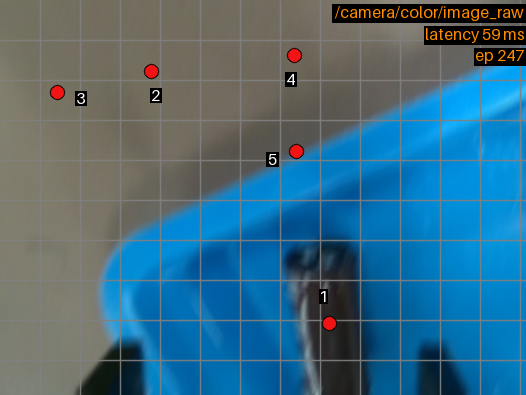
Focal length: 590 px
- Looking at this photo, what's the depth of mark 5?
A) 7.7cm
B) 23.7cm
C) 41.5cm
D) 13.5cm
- B
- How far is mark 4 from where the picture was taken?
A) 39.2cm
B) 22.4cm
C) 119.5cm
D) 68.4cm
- B
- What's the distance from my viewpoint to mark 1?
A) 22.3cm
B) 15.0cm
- A
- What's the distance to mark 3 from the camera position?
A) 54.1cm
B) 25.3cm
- B
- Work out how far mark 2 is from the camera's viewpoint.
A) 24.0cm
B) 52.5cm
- A
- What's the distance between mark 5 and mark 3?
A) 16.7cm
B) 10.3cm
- B
